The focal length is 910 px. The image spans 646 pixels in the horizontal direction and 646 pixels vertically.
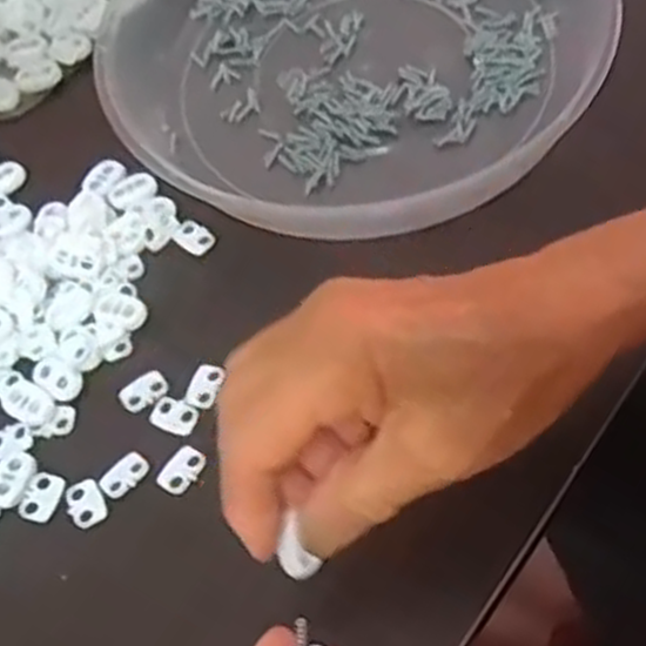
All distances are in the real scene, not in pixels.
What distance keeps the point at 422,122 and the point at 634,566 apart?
31.9 cm

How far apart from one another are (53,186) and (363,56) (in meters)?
0.161

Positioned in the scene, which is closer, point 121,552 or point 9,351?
point 9,351

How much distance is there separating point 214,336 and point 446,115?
0.151 m

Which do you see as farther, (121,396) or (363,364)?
(121,396)

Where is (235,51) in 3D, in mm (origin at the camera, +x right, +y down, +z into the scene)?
(-42, -137, 482)

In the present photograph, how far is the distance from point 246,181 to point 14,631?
0.223m

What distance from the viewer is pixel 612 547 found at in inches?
22.11

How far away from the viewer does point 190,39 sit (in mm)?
492

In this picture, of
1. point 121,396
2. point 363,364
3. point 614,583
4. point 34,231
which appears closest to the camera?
point 363,364

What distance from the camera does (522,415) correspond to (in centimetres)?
25.3

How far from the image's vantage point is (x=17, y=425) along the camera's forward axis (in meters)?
0.380

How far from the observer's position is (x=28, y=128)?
47.9cm

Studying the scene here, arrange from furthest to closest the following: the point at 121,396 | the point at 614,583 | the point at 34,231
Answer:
the point at 614,583 → the point at 34,231 → the point at 121,396

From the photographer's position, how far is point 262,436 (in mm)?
255

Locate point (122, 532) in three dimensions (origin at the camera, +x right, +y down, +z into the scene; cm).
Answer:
(-9.4, 10.1, 44.5)

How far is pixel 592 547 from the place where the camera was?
0.570 meters

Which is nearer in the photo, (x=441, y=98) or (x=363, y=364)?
(x=363, y=364)

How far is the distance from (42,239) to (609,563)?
39.2cm

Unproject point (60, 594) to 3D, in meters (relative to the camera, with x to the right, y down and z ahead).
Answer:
(-0.117, 0.123, 0.422)

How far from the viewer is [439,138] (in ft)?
1.398

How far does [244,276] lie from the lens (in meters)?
0.409

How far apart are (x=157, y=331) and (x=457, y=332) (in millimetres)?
186
